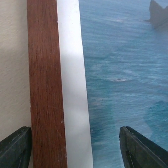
Query: I'm trying to aim at the wood strip located at (46, 89) — tell me the sideways and up/down shift.
(A) left: 2 centimetres and down: 3 centimetres
(B) left: 2 centimetres and up: 3 centimetres
Result: (B) left: 2 centimetres and up: 3 centimetres
Query: Range to the wood strip located at (46, 89)?
(A) 2 centimetres
(B) 3 centimetres
(C) 8 centimetres
(D) 5 centimetres
Result: (C) 8 centimetres
